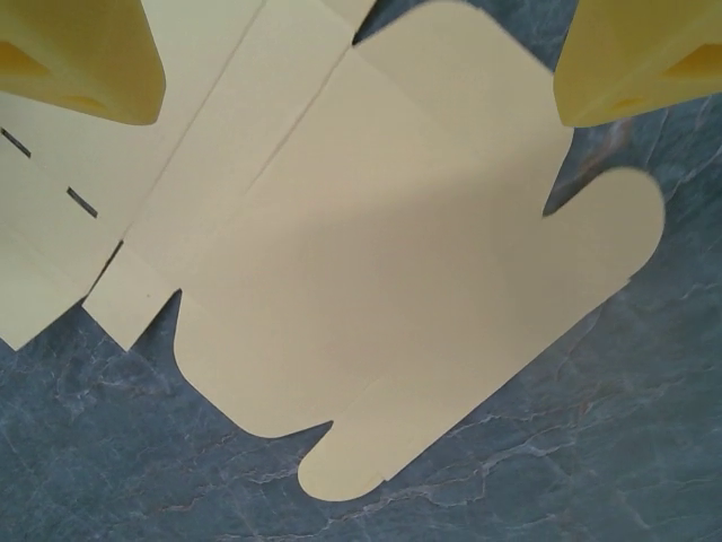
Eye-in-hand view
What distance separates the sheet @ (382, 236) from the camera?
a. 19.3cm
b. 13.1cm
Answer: a
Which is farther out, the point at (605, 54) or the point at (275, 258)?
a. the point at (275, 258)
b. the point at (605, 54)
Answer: a
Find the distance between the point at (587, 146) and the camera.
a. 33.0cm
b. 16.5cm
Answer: b
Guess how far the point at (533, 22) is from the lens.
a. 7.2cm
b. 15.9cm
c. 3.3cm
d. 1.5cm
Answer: b
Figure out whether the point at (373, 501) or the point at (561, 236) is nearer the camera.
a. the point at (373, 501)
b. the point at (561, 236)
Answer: b
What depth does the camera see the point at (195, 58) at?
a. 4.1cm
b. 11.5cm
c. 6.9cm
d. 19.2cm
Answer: d
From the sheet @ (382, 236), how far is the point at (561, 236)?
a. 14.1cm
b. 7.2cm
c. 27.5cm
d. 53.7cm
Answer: b
